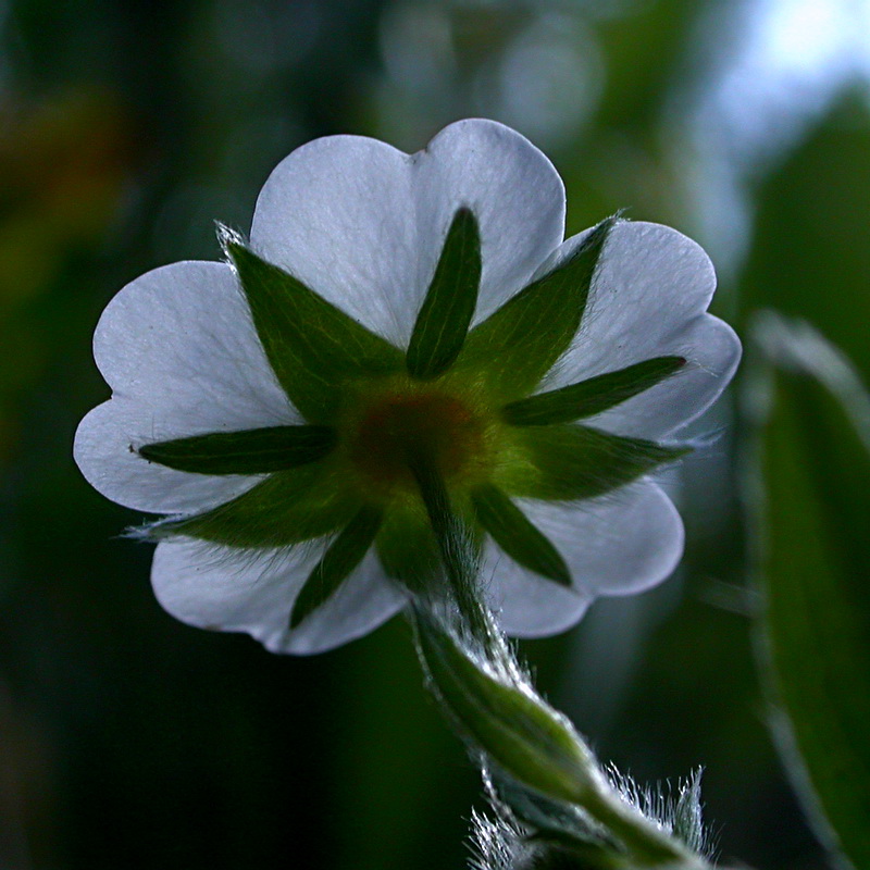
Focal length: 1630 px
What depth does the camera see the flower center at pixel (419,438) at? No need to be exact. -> 0.05 m
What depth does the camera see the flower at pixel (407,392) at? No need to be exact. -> 0.05 m
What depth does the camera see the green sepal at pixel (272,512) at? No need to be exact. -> 0.05 m
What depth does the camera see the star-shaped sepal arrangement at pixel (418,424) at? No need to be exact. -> 0.05 m
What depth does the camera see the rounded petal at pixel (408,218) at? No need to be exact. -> 0.05 m
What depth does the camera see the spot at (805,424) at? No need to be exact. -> 0.06 m
